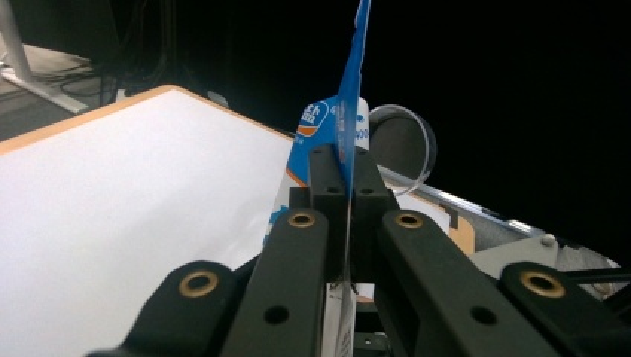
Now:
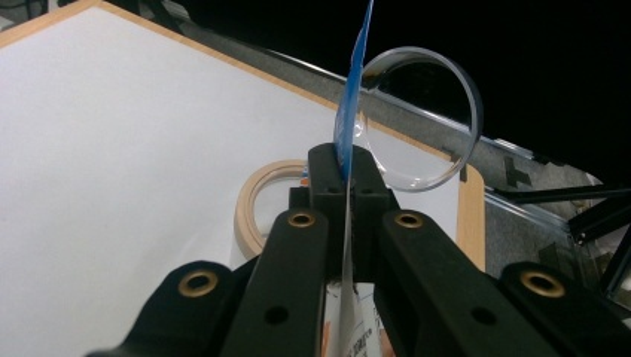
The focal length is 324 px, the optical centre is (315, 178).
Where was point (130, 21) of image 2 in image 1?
[196, 99]
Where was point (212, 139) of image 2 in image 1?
[249, 179]
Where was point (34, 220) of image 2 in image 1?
[122, 220]
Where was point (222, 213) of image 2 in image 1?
[254, 229]
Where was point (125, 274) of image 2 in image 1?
[181, 262]
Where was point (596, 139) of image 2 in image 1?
[605, 221]
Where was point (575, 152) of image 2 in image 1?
[587, 234]
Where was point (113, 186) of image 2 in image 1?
[177, 204]
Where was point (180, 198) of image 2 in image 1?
[224, 216]
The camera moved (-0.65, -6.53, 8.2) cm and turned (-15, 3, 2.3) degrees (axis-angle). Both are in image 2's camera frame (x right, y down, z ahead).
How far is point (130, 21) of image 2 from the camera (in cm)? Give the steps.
Same point in image 1: (196, 99)
Lens distortion: small
Corrected for the turn = (196, 99) rotated by (15, -3, -2.3) degrees = (157, 4)
Shift in x = 157 - 130 = 27 px
Pixels from centre = 157 - 315 = -158 px
Depth = (focal length * move right - pixels from centre * move ahead) / shift = (324 * (-0.65) - (-158) * 8.2) / 27 = (-210.6 - (-1295.6)) / 27 = 1085 / 27 = 40.2 cm
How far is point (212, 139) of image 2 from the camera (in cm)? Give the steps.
Same point in image 1: (249, 179)
Lens distortion: small
Corrected for the turn = (249, 179) rotated by (15, -3, -2.3) degrees = (227, 95)
Shift in y = 95 - 139 = -44 px
Pixels from centre = 95 - 178 = -83 px
Depth = (focal length * move down - pixels from centre * move ahead) / shift = (324 * (-6.53) - (-83) * 8.2) / (-44) = (-2115.72 - (-680.6)) / (-44) = -1435.12 / (-44) = 32.6 cm
